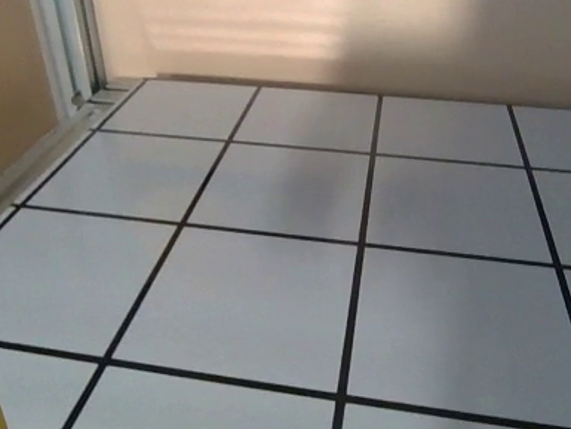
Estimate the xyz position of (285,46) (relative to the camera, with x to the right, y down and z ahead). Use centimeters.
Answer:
(0.0, -14.3, 49.9)

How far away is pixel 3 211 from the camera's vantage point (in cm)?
33.9

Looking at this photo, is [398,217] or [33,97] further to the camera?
[33,97]

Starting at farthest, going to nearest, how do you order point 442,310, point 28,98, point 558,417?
1. point 28,98
2. point 442,310
3. point 558,417

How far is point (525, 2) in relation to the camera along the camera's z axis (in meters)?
0.448

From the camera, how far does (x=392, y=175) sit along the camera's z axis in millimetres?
369

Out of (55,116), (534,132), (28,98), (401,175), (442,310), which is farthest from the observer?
(55,116)

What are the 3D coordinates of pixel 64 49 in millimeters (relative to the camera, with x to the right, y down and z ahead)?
(-188, -140, 495)

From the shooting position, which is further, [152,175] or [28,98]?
[28,98]

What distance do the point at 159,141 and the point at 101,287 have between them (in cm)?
15.1

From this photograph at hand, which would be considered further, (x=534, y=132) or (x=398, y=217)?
(x=534, y=132)

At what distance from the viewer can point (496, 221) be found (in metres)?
0.328

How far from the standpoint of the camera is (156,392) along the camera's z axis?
0.763 ft

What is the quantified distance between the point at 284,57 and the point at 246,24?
0.136 feet

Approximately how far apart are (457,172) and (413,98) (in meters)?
0.115

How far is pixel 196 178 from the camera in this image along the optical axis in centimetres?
36.7

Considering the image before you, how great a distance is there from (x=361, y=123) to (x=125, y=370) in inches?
10.17

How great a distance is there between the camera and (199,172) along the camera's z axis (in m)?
0.374

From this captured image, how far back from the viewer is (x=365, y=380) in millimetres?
237

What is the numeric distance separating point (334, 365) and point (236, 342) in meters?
0.044

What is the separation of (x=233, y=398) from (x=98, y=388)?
54 mm

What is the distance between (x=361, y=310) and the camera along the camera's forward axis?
10.66 inches

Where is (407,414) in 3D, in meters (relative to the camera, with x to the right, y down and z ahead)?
(0.046, 0.076, 0.224)
